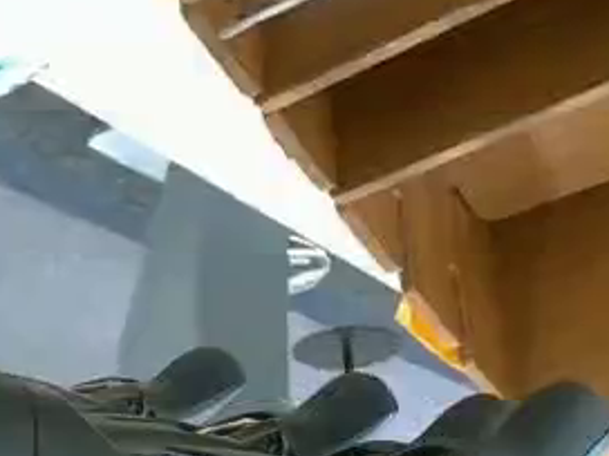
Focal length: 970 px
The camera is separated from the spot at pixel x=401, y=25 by 18 cm.
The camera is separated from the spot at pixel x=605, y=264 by 25 cm.
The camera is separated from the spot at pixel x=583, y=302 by 25 cm.
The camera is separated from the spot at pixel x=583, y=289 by 25 cm.
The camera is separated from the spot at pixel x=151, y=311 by 139 cm.
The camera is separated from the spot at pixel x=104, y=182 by 177 cm.
